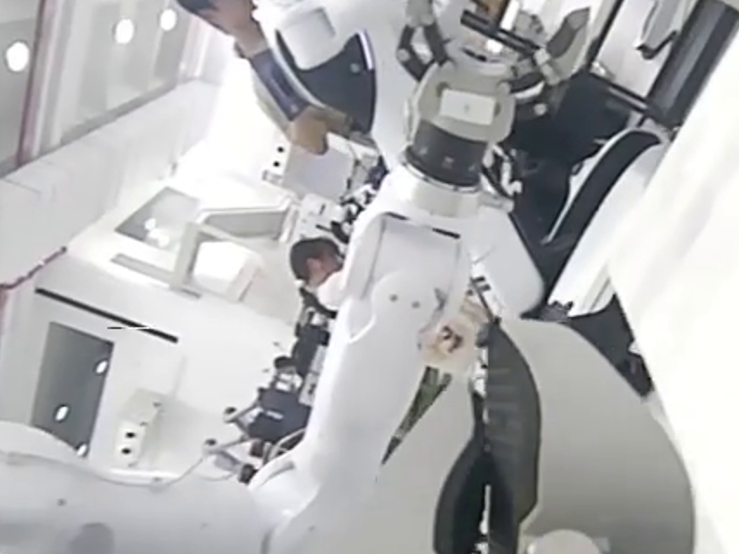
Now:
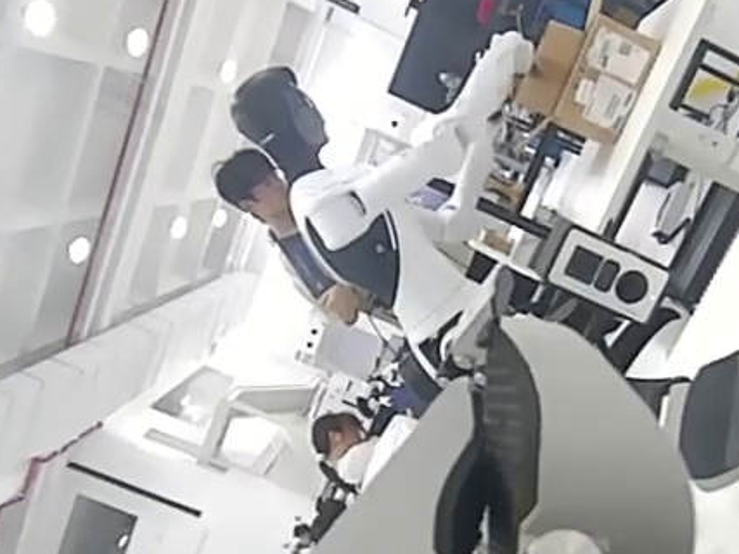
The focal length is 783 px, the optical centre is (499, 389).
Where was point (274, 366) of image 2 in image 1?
[241, 187]
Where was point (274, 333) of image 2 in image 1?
[238, 151]
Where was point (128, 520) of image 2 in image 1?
[105, 346]
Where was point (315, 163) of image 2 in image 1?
out of view
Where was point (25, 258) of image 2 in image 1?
out of view
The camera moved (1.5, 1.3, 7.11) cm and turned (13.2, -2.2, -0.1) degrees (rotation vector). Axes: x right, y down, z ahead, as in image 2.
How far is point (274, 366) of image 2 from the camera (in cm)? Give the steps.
Match in image 1: (241, 187)
Lens distortion: small
With the camera's turn undone = (241, 187) rotated by (-13.2, 2.2, 0.1) degrees = (282, 373)
Disparity in x = 282 - 274 = 8 px, too small to triangulate
Estimated depth: about 615.8 cm
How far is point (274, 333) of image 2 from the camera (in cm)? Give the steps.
Match in image 1: (238, 151)
Lens distortion: small
With the camera's turn undone = (238, 151) rotated by (-13.2, 2.2, 0.1) degrees = (281, 339)
Disparity in x = 281 - 274 = 7 px, too small to triangulate
Estimated depth: about 618.2 cm
